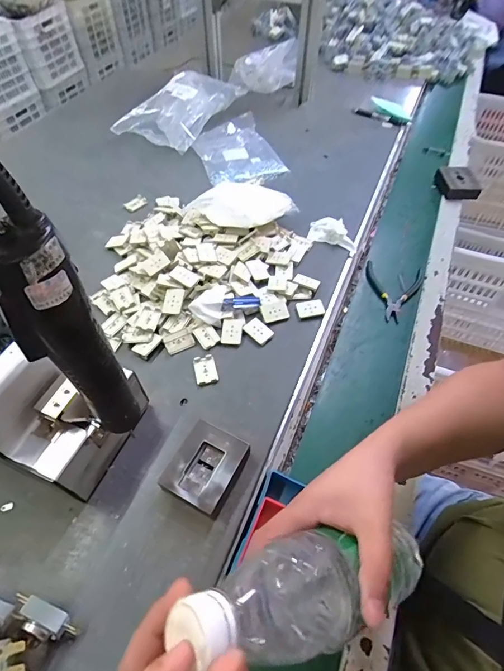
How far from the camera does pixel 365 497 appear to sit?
276 mm

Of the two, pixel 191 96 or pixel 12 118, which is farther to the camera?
pixel 12 118

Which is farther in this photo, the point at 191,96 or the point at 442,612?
the point at 191,96

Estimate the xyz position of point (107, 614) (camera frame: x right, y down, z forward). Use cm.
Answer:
(-13.0, 25.1, 34.1)

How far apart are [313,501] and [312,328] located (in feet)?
0.96

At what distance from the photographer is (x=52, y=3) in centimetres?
164.1

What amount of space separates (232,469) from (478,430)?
0.25 meters

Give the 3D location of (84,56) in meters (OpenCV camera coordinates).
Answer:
(-0.827, -1.379, 1.879)

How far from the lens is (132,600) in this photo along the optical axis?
347mm

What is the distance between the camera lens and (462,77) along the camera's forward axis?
1367 mm

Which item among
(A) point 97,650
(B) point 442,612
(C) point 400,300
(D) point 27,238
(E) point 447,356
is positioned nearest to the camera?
(D) point 27,238

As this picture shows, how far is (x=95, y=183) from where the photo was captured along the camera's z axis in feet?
2.37

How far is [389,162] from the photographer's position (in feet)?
2.91

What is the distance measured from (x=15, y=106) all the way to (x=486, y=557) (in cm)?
227.6

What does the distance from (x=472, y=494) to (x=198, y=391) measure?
41.2 cm

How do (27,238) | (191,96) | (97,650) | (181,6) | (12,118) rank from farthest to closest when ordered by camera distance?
(181,6), (12,118), (191,96), (97,650), (27,238)

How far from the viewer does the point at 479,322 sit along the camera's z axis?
101.2 centimetres

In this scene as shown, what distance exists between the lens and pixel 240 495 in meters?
0.41

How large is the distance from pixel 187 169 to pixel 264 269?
1.020ft

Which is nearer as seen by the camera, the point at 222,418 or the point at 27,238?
the point at 27,238

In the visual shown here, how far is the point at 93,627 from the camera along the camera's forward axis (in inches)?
13.20

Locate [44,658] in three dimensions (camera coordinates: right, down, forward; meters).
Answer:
(-0.174, 0.272, 0.320)

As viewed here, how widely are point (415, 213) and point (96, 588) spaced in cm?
77.1
